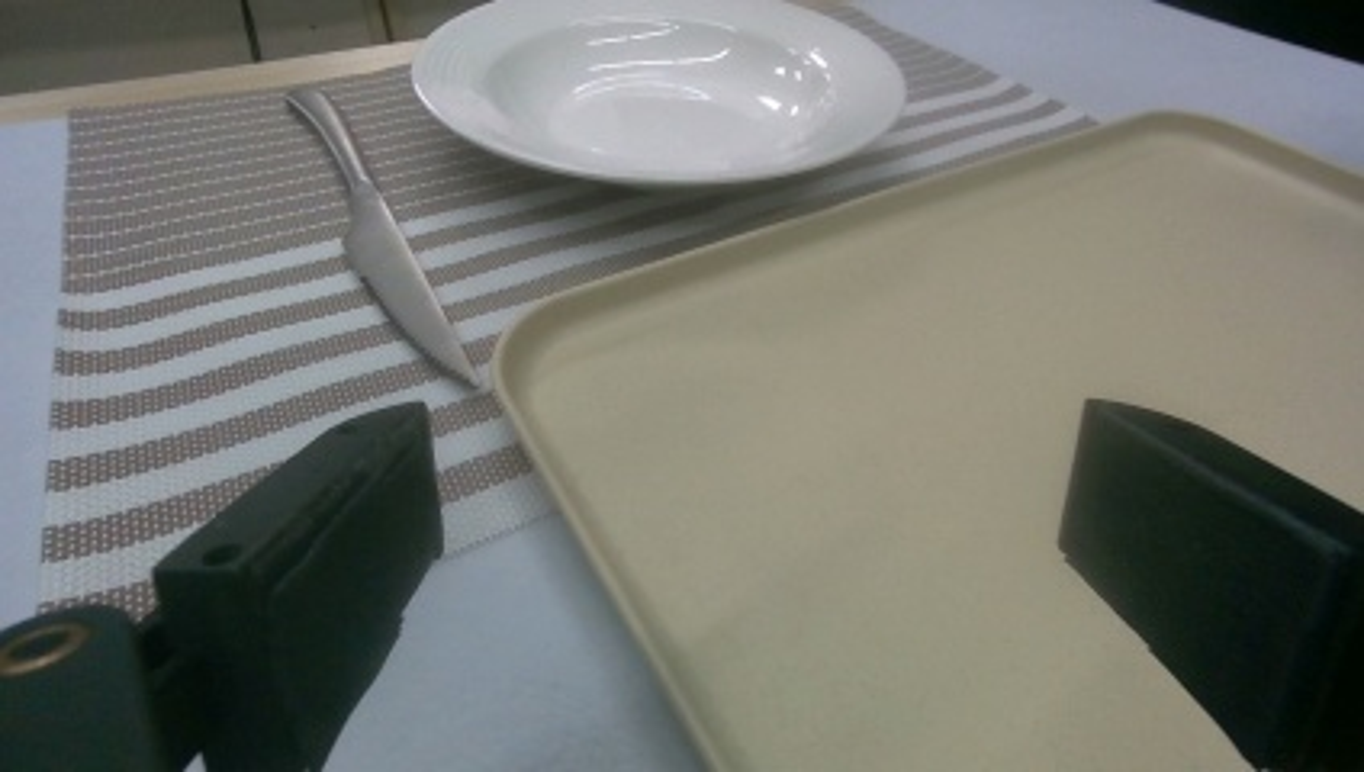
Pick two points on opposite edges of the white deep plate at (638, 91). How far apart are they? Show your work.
Actual span ~ 19.7 cm
Edge pixels: (419, 93), (902, 93)
Apparent span = 902 - 419 = 483 px
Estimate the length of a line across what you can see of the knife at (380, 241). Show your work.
Actual span ~ 1.9 cm
Edge pixels: (350, 257), (398, 232)
Apparent span = sqrt((398 - 350)**2 + (257 - 232)**2) = 54 px
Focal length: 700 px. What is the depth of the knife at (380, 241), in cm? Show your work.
Distance = focal length * actual span / apparent span = 700 * 1.9 / 54 = 24.6 cm
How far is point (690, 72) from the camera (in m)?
0.357
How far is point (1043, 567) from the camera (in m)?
0.175
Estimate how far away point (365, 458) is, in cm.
7.6
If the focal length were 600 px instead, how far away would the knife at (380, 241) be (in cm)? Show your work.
Distance = focal length * actual span / apparent span = 600 * 1.9 / 54 = 21.1 cm
